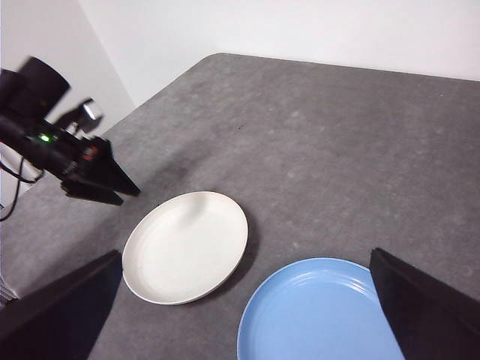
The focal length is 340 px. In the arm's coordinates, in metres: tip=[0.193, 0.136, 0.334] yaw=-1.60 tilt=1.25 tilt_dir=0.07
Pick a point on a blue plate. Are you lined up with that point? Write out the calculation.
Blue plate: pixel (322, 310)
Where the gripper would land, going straight down: below the picture
Error right in the picture ≈ 0.011 m
Error up in the picture ≈ 0.135 m
Picture right, in the arm's axes = (cos(yaw), sin(yaw)) = (cos(-1.60), sin(-1.60)) = (-0.029, -1.000)
Picture up, in the arm's axes = (-sin(yaw), cos(yaw)) = (1.000, -0.029)
Move = error right × picture right + error up × picture up = 0.011 × (-0.029, -1.000) + 0.135 × (1.000, -0.029) = (0.135, -0.015) m
New position = tip + move = (0.193, 0.136) + (0.135, -0.015) = (0.328, 0.121) m
Length of the move = √(0.135² + (-0.015)²) = 0.136 m
Lined up (within 0.02 m)? 0.136 ≥ 0.02, so no
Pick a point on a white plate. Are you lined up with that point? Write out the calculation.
White plate: pixel (186, 246)
Where the gripper would land, going straight down: below the picture
Error right in the picture ≈ -0.178 m
Error up in the picture ≈ 0.257 m
Picture right, in the arm's axes = (cos(yaw), sin(yaw)) = (cos(-1.60), sin(-1.60)) = (-0.029, -1.000)
Picture up, in the arm's axes = (-sin(yaw), cos(yaw)) = (1.000, -0.029)
Move = error right × picture right + error up × picture up = -0.178 × (-0.029, -1.000) + 0.257 × (1.000, -0.029) = (0.262, 0.171) m
New position = tip + move = (0.193, 0.136) + (0.262, 0.171) = (0.455, 0.307) m
Length of the move = √(0.262² + 0.171²) = 0.313 m
Lined up (within 0.02 m)? 0.313 ≥ 0.02, so no
